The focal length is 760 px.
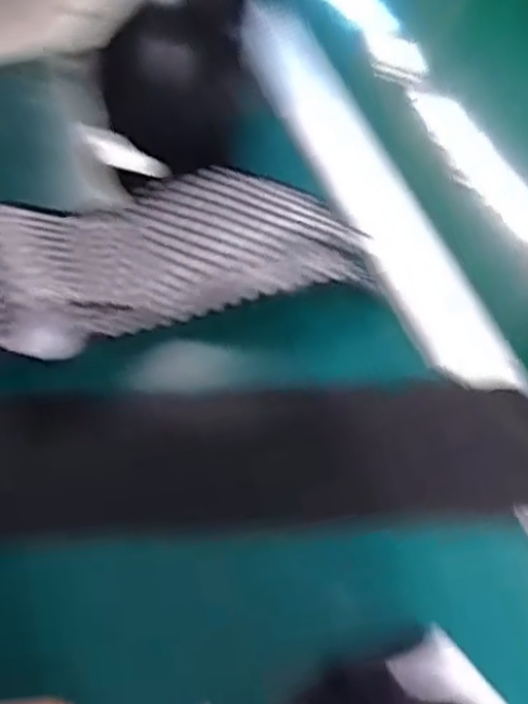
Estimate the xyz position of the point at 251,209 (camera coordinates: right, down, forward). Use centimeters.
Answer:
(-0.9, -9.7, 53.6)

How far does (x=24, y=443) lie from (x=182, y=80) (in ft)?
0.949

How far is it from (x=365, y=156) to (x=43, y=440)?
22.86 inches

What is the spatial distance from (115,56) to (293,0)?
0.364m

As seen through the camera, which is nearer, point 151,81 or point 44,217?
point 44,217

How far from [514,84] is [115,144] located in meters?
1.310

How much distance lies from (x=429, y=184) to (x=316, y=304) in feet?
1.761

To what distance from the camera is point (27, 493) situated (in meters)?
0.556

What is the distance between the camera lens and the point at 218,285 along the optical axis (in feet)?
1.669

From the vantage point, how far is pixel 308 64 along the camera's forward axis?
0.815 m

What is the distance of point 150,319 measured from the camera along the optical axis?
504 mm

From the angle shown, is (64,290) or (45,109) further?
(45,109)

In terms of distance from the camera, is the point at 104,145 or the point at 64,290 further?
the point at 104,145

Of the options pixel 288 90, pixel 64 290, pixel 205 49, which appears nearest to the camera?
pixel 64 290

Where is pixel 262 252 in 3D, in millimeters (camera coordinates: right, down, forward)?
(-2, -67, 527)

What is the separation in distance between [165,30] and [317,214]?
0.516 ft

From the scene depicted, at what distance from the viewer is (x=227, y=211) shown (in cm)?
53.7

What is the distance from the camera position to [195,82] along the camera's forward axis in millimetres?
583

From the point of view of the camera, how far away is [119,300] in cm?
49.4

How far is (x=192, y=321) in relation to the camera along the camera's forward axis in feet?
1.664

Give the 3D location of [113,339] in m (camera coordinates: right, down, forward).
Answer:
(-0.100, -0.008, 0.505)

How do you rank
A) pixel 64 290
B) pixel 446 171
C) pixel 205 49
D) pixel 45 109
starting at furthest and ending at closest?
pixel 446 171 > pixel 45 109 > pixel 205 49 > pixel 64 290

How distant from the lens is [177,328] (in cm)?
50.7
